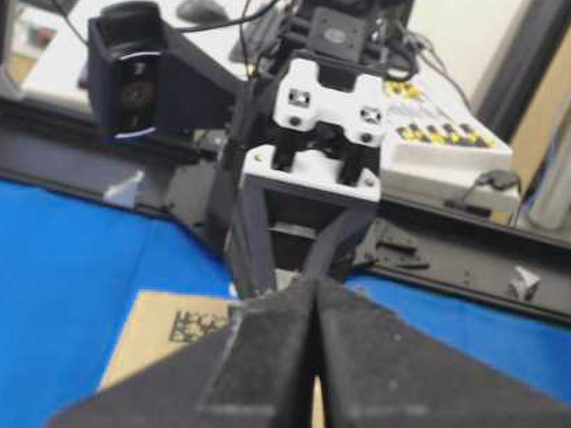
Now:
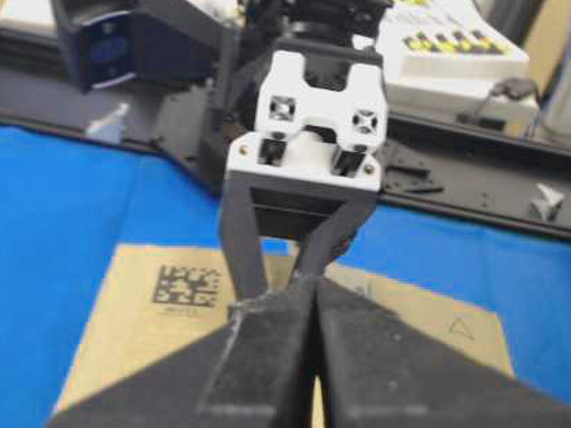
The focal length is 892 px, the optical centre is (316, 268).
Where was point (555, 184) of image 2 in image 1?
[532, 268]
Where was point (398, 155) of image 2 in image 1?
[388, 233]
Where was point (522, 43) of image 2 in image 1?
[508, 140]
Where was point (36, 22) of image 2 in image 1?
[57, 95]
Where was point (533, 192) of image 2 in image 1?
[512, 274]
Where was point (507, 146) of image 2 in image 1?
[489, 230]
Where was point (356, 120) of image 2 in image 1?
moved
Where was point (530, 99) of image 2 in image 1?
[513, 190]
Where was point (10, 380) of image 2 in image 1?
[28, 412]
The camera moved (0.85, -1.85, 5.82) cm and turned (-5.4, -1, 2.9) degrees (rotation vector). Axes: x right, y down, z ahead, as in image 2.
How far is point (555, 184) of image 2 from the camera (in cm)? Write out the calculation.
Match in image 1: (532, 268)
Lens distortion: small
With the camera's turn undone = (532, 268) rotated by (5.4, 1, -2.9) degrees = (547, 172)
Disparity in y = 172 - 184 = -12 px
Pixels from centre = 172 - 268 = -96 px
Depth = (focal length · move down - pixels from centre · move ahead) / disparity = (892 · (-1.85) - (-96) · 5.82) / (-12) = (-1650.2 - (-558.72)) / (-12) = -1091.48 / (-12) = 91.0 cm
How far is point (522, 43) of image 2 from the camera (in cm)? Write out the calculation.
Match in image 1: (508, 140)
Lens distortion: small
With the camera's turn undone = (508, 140) rotated by (5.4, 1, -2.9) degrees = (519, 42)
Disparity in x = 519 - 522 = -3 px, too small to triangulate
Depth ≈ 272.9 cm
